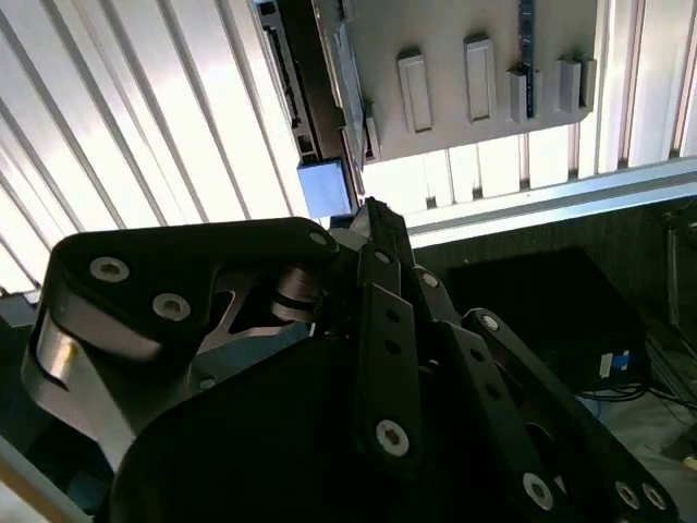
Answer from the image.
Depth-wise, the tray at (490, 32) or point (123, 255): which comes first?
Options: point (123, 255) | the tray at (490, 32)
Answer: point (123, 255)
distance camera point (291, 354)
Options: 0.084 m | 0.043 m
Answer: 0.084 m
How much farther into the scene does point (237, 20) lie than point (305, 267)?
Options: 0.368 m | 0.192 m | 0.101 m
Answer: 0.192 m
